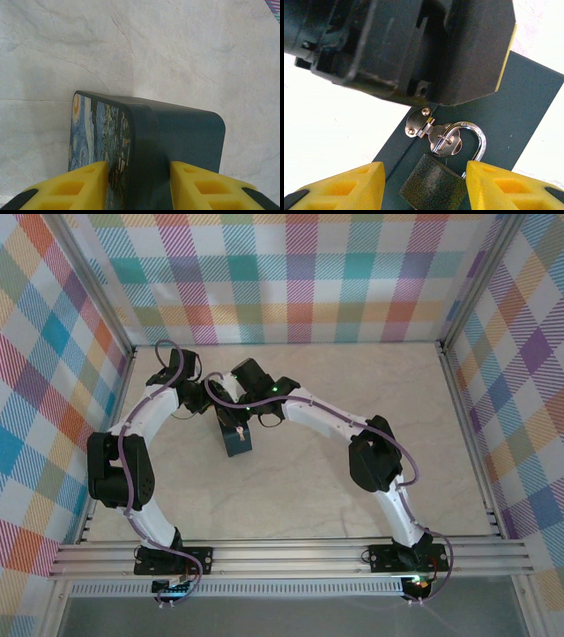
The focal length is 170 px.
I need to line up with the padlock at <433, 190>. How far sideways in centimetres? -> right 0.5 cm
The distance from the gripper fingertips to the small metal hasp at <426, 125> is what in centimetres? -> 3.0 cm
